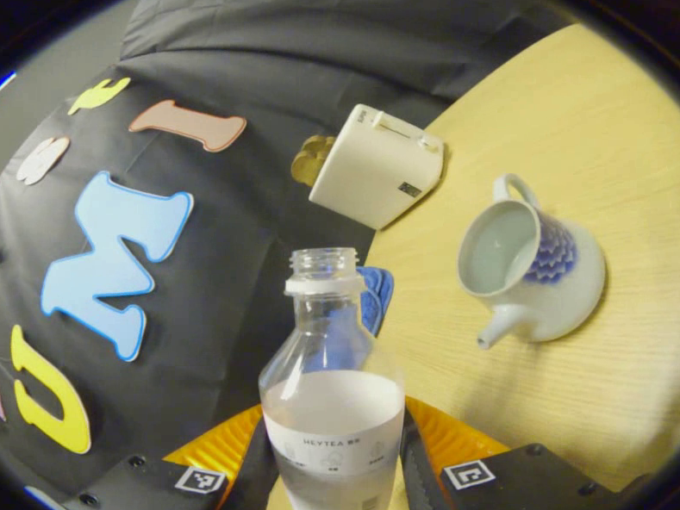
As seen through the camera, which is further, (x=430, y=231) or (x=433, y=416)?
(x=430, y=231)

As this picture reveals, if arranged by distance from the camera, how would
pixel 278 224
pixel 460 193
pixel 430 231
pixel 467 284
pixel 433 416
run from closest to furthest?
pixel 433 416 < pixel 467 284 < pixel 460 193 < pixel 430 231 < pixel 278 224

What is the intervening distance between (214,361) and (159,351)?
4.42 inches

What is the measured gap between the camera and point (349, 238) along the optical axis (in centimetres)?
56.7

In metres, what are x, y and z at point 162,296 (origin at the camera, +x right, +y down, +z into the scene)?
(-0.332, 0.081, 0.433)

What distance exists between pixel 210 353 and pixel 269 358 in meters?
0.11

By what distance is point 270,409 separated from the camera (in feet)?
0.30

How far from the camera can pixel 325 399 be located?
8.7 cm

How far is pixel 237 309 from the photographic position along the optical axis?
469 mm

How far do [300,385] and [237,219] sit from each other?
0.48 m

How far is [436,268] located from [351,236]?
0.858 ft

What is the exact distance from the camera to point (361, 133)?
0.34m

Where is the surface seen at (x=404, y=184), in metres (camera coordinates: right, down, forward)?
(0.094, -0.118, 0.383)

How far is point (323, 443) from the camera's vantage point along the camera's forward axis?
0.256 feet

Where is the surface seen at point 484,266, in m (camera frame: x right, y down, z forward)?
(0.084, 0.006, 0.143)

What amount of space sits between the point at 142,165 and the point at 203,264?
0.32 meters

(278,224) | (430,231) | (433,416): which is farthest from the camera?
(278,224)

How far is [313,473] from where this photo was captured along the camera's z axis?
0.253ft

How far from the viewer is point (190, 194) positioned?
494 millimetres

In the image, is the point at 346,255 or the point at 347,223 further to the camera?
the point at 347,223

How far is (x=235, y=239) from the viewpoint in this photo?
1.635 feet

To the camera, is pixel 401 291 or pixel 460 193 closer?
pixel 460 193

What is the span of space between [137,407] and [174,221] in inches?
17.38
